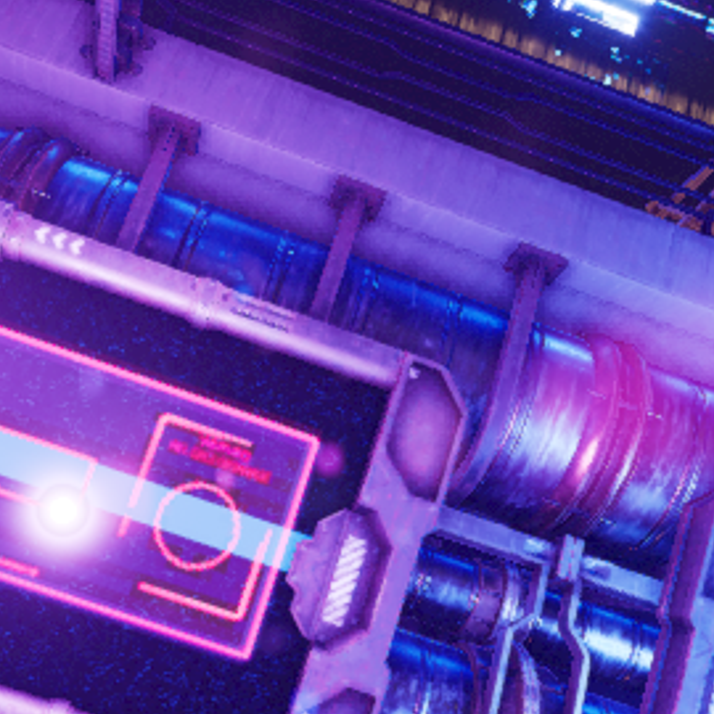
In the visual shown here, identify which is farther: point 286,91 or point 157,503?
point 286,91

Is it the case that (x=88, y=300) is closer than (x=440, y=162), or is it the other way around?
(x=88, y=300)

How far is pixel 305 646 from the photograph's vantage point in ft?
17.1

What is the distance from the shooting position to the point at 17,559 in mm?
4971

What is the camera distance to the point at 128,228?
628 cm

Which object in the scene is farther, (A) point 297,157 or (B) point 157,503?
(A) point 297,157

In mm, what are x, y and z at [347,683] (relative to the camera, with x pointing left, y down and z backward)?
(63, 2026, -5034)

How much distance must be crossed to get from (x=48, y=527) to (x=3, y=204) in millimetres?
2065

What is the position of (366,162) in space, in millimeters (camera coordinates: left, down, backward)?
(-34, -1462, -6857)

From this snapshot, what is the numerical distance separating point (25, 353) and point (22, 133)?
215cm

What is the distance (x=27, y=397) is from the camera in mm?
5244

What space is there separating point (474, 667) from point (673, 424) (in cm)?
248

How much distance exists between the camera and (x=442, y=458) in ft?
18.5

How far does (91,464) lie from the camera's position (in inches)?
206

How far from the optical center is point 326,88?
8285 centimetres

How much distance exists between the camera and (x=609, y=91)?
795 centimetres

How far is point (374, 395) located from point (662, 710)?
284 centimetres

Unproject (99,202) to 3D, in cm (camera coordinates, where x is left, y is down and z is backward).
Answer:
(199, -115, -649)

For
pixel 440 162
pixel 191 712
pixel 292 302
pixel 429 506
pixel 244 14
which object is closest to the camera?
pixel 191 712

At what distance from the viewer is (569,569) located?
6656 millimetres

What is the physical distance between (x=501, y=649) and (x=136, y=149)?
5.01 m

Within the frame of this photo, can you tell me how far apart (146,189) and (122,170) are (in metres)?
1.24

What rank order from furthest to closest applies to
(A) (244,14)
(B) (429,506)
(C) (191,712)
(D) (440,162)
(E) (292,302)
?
1. (A) (244,14)
2. (D) (440,162)
3. (E) (292,302)
4. (B) (429,506)
5. (C) (191,712)
